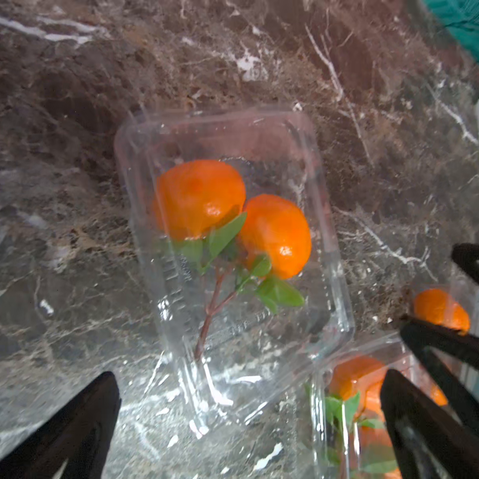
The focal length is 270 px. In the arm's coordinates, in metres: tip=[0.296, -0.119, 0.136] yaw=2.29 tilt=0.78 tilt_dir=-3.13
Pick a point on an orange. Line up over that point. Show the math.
Orange: pixel (199, 198)
Spot straight below the gripper: (158, 321)
Gap right in the picture ≈ 0.005 m
Gap up in the picture ≈ 0.074 m
Picture right, in the arm's axes = (cos(yaw), sin(yaw)) = (cos(2.29), sin(2.29)) = (-0.659, 0.752)
Picture up, in the arm's axes = (-sin(yaw), cos(yaw)) = (-0.752, -0.659)
Move = gap right × picture right + gap up × picture up = 0.005 × (-0.659, 0.752) + 0.074 × (-0.752, -0.659) = (-0.059, -0.045) m
Target = tip + move = (0.296, -0.119) + (-0.059, -0.045) = (0.237, -0.164) m
Distance to move = √((-0.059)² + (-0.045)²) = 0.074 m
Lined up already (within 0.02 m)? 0.074 ≥ 0.02, so no
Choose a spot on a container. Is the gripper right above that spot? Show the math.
Container: pixel (260, 351)
Spot straight below the gripper: (158, 321)
Gap right in the picture ≈ 0.088 m
Gap up in the picture ≈ -0.035 m
Picture right, in the arm's axes = (cos(yaw), sin(yaw)) = (cos(2.29), sin(2.29)) = (-0.659, 0.752)
Picture up, in the arm's axes = (-sin(yaw), cos(yaw)) = (-0.752, -0.659)
Move = gap right × picture right + gap up × picture up = 0.088 × (-0.659, 0.752) + (-0.035) × (-0.752, -0.659) = (-0.032, 0.089) m
Target = tip + move = (0.296, -0.119) + (-0.032, 0.089) = (0.264, -0.030) m
Distance to move = √((-0.032)² + 0.089²) = 0.095 m
Lined up (within 0.02 m)? 0.095 ≥ 0.02, so no
